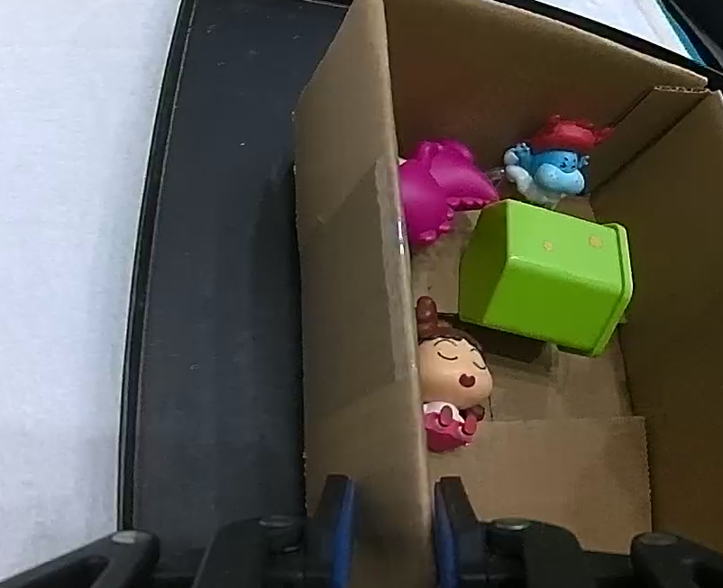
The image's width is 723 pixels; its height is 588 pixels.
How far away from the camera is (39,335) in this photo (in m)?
0.226

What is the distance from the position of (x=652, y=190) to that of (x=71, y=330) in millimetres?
251

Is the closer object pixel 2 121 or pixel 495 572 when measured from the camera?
pixel 495 572

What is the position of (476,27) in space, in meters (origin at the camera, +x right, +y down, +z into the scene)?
(0.040, -0.096, 0.225)

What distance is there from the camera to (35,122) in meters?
0.257

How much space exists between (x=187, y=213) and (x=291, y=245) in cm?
4.4

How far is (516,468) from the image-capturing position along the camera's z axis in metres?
0.251

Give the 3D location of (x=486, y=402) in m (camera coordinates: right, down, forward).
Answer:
(0.049, 0.043, 0.261)

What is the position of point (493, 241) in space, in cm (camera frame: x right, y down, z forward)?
(4.8, -1.9, 24.1)

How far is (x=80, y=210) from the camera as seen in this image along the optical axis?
24.9cm

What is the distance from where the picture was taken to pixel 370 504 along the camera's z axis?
162 millimetres

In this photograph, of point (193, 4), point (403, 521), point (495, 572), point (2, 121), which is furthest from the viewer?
point (193, 4)

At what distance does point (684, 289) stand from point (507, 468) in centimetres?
10.8

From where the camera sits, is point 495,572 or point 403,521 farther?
point 403,521

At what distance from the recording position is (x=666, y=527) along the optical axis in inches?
10.07

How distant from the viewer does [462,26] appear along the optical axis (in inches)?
8.85

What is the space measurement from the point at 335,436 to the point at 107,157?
0.514ft

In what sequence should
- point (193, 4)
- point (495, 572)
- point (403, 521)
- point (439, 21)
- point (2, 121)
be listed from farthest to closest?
1. point (193, 4)
2. point (2, 121)
3. point (439, 21)
4. point (403, 521)
5. point (495, 572)

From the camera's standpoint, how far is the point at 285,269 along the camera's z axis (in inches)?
10.48

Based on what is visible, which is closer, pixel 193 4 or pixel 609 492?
pixel 609 492

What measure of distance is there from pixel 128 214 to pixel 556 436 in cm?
19.4

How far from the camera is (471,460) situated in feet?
0.806

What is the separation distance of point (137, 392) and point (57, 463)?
0.127 feet
